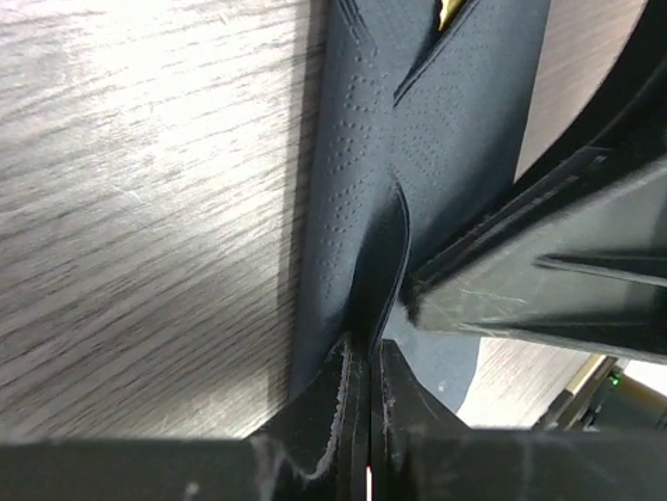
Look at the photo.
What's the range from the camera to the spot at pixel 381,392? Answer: 9.6 cm
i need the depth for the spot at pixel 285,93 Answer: 10.4 cm
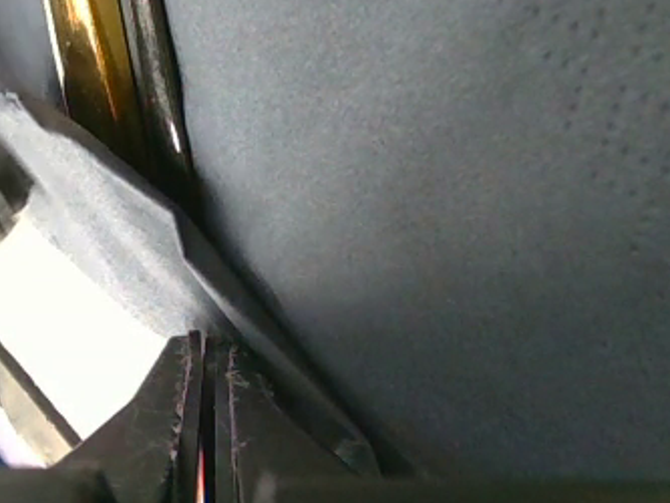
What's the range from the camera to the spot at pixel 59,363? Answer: 29.5 cm
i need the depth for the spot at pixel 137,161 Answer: 12.8 cm
